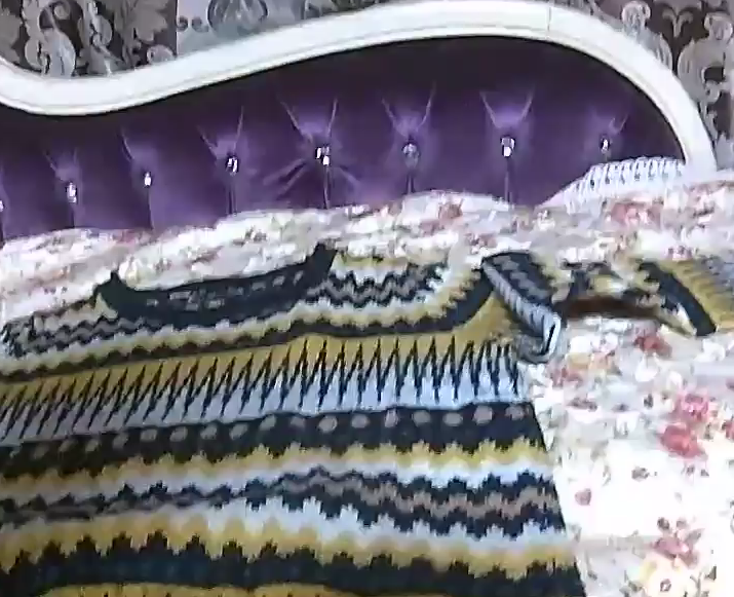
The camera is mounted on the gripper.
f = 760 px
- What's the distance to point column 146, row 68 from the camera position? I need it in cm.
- I'd estimate 76.5 cm.
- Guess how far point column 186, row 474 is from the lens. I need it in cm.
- It's about 36.1 cm away.
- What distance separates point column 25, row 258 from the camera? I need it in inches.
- About 26.7 in from the camera.
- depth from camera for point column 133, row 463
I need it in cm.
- Around 37.0 cm.
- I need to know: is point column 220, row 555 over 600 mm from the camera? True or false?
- False.
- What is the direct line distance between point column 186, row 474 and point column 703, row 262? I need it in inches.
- I'd say 15.8 in.
